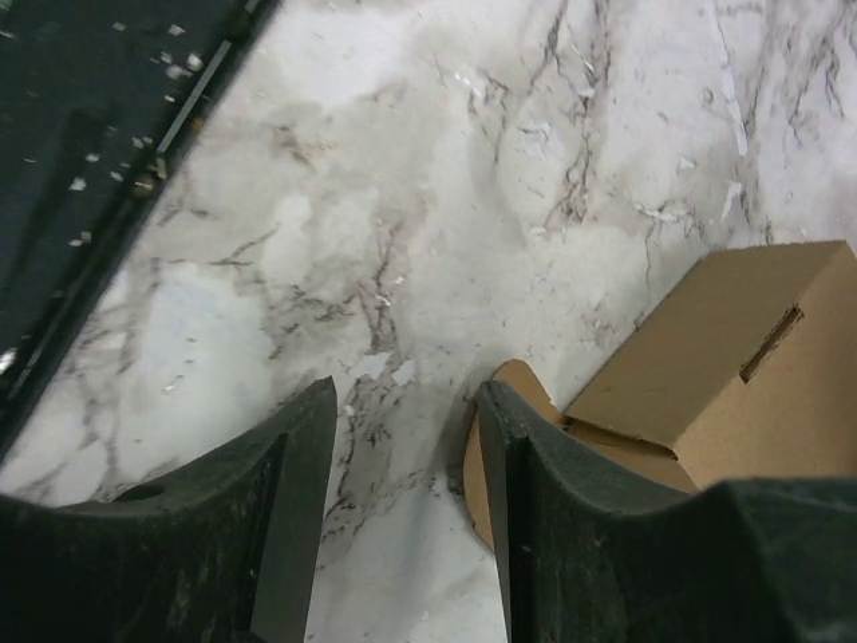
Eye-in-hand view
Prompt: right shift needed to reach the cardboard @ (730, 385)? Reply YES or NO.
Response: YES.

